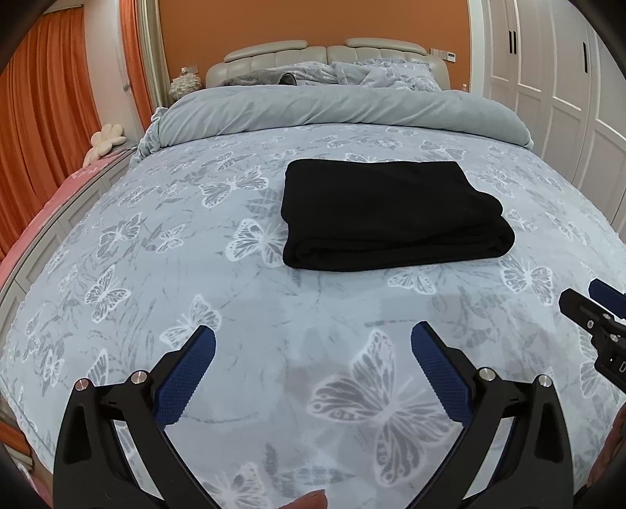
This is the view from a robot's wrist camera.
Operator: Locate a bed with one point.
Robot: <274, 306>
